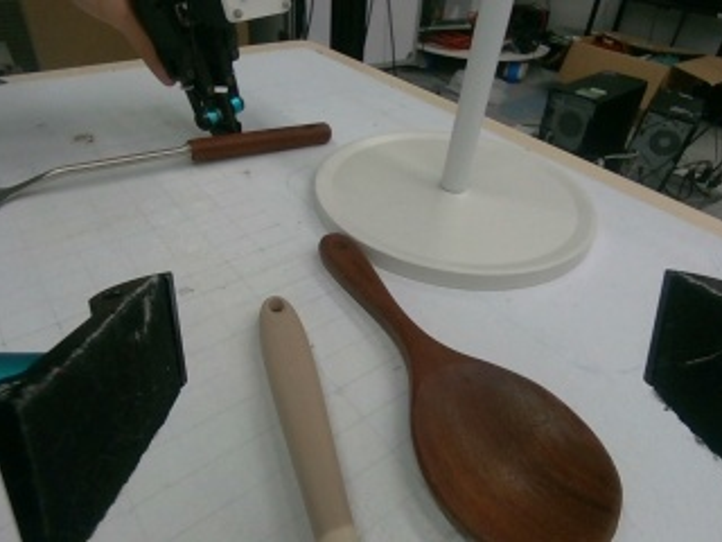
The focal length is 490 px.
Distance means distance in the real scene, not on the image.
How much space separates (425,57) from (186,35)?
266.0cm

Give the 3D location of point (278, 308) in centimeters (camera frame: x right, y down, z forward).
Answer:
(-4.3, 1.9, 25.8)

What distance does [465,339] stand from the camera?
0.859 feet

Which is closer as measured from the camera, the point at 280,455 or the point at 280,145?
the point at 280,455

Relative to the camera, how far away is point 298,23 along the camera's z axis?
1405 mm

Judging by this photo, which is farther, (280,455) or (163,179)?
(163,179)

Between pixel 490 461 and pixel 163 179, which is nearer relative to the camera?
pixel 490 461

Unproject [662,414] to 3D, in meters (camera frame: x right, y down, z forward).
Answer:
(0.143, 0.068, 0.231)

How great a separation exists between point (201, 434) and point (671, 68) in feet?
8.043

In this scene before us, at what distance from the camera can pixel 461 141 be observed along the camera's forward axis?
0.339 m

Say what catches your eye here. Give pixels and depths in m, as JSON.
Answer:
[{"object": "pale wooden utensil handle", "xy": [301, 418], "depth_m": 0.200}]

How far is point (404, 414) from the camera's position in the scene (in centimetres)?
22.2

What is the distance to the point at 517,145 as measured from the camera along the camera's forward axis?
0.470m

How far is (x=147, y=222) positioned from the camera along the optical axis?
32.9cm

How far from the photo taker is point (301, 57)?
2.143 feet

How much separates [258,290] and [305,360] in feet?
0.241

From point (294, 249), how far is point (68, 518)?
258 mm

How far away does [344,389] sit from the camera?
231 mm
